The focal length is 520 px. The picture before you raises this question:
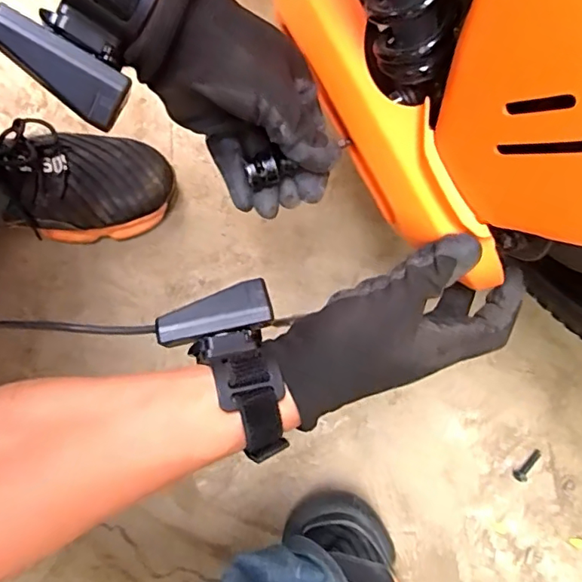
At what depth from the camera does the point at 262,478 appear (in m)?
0.464

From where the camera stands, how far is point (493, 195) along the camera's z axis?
261 millimetres

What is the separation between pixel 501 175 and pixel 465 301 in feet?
0.424

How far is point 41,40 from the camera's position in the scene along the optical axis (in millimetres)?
258

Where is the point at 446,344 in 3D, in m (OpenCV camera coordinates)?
(0.092, 0.032, 0.305)

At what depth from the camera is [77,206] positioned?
0.462 meters

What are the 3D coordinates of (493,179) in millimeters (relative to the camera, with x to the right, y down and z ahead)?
(100, -55, 255)

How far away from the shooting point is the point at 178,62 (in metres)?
0.268

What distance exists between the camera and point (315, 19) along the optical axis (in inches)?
12.08

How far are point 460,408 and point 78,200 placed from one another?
0.398 meters

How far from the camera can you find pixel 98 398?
10.13 inches

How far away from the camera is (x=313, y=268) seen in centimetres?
52.4

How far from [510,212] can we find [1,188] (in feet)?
1.275

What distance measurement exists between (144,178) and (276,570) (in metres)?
0.344

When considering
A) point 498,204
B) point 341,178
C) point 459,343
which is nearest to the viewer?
point 498,204

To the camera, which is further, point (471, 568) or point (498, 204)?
point (471, 568)

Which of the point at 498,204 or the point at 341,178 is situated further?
the point at 341,178

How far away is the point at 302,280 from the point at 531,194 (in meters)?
0.301

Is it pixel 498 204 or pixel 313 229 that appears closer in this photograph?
pixel 498 204

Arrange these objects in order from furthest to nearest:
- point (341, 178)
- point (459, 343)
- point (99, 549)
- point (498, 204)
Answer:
point (341, 178)
point (99, 549)
point (459, 343)
point (498, 204)

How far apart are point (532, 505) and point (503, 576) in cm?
6.7

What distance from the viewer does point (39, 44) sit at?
0.259 metres

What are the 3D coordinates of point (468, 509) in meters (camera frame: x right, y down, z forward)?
(0.161, 0.198, 0.470)
